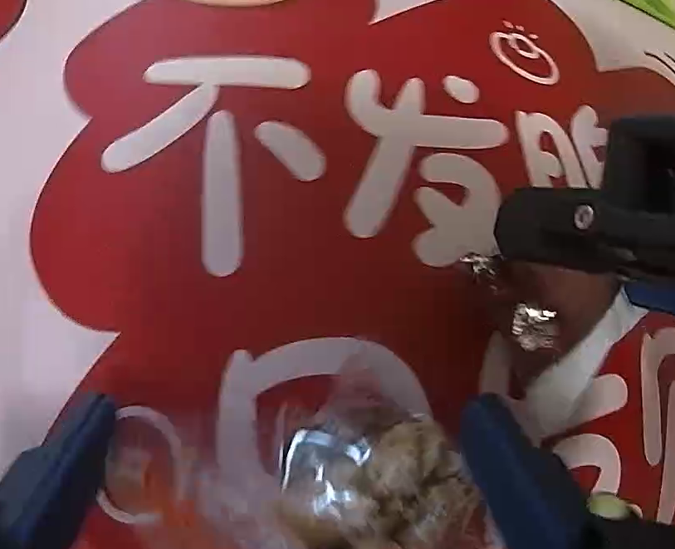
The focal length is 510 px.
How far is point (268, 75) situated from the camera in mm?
146

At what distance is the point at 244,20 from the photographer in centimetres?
15.2

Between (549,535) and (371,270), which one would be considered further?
(371,270)

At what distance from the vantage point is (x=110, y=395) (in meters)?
0.103

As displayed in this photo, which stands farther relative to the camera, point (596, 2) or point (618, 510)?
point (596, 2)

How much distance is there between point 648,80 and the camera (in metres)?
0.205

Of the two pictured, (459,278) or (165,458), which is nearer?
(165,458)

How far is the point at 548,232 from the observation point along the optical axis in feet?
0.316

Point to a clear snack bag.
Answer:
[330,542]

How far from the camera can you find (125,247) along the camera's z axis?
0.117m

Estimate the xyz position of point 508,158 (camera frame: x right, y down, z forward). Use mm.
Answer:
(56, -37, 157)

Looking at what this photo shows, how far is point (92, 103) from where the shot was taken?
0.128 metres

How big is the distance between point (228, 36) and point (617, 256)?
130 millimetres

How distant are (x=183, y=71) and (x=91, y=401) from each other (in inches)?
3.89

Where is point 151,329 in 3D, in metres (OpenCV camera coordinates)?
(-0.043, 0.013, 0.112)

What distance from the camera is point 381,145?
0.146 m

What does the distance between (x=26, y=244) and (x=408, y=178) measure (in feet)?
0.345
